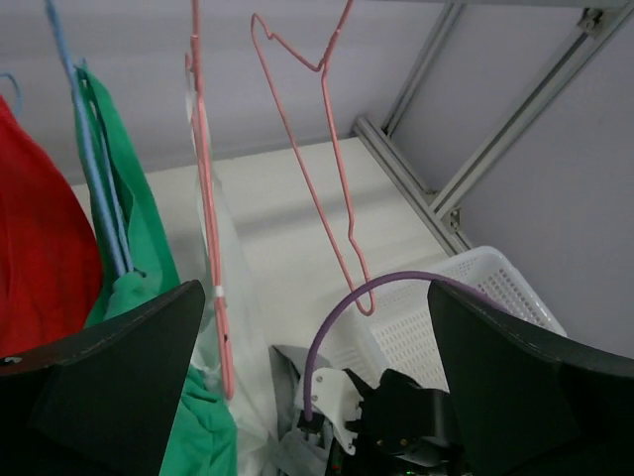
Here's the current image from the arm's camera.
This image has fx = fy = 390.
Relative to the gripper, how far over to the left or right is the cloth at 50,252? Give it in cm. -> left: 29 cm
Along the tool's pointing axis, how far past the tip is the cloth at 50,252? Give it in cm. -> 18 cm
